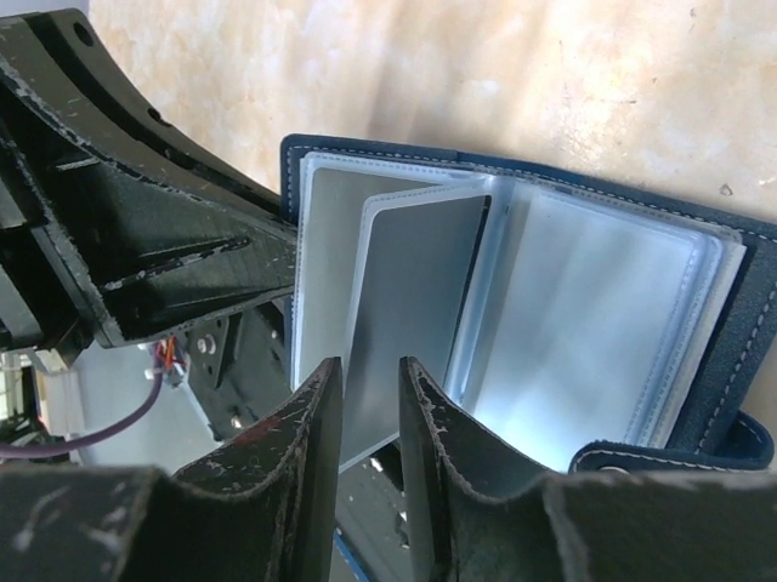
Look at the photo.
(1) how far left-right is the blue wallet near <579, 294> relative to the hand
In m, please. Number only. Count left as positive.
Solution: -0.062
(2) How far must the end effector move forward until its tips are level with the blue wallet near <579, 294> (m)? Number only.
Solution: 0.019
